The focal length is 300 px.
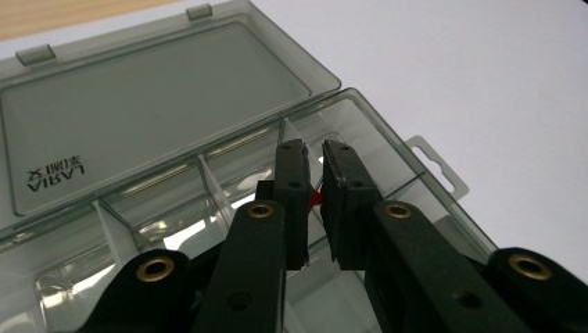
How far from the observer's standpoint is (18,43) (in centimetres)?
20.9

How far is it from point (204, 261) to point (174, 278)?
11mm

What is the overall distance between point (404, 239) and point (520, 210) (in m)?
0.187

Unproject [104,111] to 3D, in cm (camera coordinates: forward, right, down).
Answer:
(18.4, -11.6, -3.3)

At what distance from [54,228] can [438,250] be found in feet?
0.502

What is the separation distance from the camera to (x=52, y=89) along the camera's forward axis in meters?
0.188

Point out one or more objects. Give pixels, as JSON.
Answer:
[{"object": "tiny red pin", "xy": [318, 200]}]

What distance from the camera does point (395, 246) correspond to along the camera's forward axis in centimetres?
6.2

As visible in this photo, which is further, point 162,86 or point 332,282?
point 162,86

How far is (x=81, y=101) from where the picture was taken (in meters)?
0.186

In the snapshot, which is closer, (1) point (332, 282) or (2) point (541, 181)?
(1) point (332, 282)

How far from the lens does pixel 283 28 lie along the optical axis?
25.1 centimetres

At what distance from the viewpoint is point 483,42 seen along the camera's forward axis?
28.2 centimetres

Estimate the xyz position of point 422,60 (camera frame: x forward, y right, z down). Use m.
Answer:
(0.258, 0.112, -0.091)

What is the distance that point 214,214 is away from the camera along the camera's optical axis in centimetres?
17.0

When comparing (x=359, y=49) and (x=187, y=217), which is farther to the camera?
(x=359, y=49)

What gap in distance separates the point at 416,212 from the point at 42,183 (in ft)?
0.574

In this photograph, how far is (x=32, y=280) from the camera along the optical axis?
14.2 centimetres
